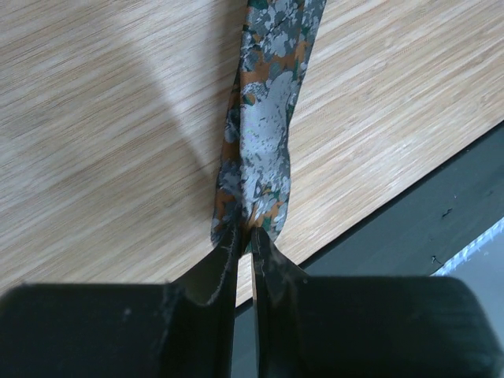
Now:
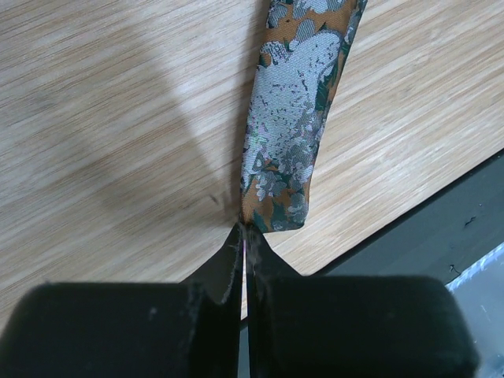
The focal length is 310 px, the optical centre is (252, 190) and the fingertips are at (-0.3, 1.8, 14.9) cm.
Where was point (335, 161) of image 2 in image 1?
[306, 160]
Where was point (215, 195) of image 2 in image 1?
[196, 194]
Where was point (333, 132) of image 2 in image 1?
[302, 134]
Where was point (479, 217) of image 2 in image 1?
[455, 209]
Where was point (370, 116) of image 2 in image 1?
[336, 117]
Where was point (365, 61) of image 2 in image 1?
[325, 69]
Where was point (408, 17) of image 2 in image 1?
[361, 29]
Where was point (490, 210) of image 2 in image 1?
[465, 202]
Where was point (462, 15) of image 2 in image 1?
[413, 24]
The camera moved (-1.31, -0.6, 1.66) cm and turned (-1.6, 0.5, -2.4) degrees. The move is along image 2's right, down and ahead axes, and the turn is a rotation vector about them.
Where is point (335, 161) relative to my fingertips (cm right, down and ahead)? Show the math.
Match in image 1: (306, 160)
Lens distortion: small
With the camera's turn undone = (306, 160) rotated by (1.6, -0.5, 2.4) degrees = (305, 154)
Shift in x = 305 - 335 = -30 px
Pixels from centre = 305 - 252 = 53 px
Depth = (focal length * move right - pixels from centre * move ahead) / shift = (310 * (-1.31) - 53 * 1.66) / (-30) = (-406.1 - 87.98) / (-30) = -494.08 / (-30) = 16.5 cm
Right of the camera = (x - centre x) * depth / focal length = (335 - 252) * 16.5 / 310 = 4.4 cm
Down from the camera = (y - centre y) * depth / focal length = (161 - 190) * 16.5 / 310 = -1.5 cm
From the fingertips = (right, down, depth) - fingertips = (4.4, -1.5, 16.5) - (-0.3, 1.8, 14.9) = (4.7, -3.3, 1.6) cm
Between the fingers? no
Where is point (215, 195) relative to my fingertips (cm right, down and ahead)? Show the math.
Match in image 1: (196, 194)
Lens distortion: small
With the camera's turn undone = (196, 194) rotated by (1.6, -0.5, 2.4) degrees = (193, 183)
Shift in x = 193 - 215 = -22 px
Pixels from centre = 193 - 252 = -59 px
Depth = (focal length * move right - pixels from centre * move ahead) / shift = (310 * (-1.31) - (-59) * 1.66) / (-22) = (-406.1 - (-97.94)) / (-22) = -308.16 / (-22) = 14.0 cm
Right of the camera = (x - centre x) * depth / focal length = (215 - 252) * 14.0 / 310 = -1.7 cm
Down from the camera = (y - centre y) * depth / focal length = (195 - 190) * 14.0 / 310 = 0.2 cm
From the fingertips = (right, down, depth) - fingertips = (-1.7, 0.2, 14.0) - (-0.3, 1.8, 14.9) = (-1.4, -1.6, -0.9) cm
Between the fingers? maybe
